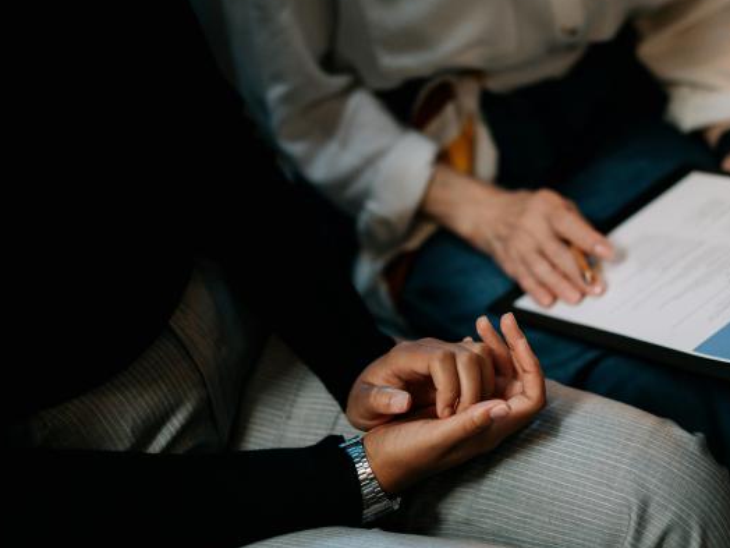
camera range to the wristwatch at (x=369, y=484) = 35.9 inches
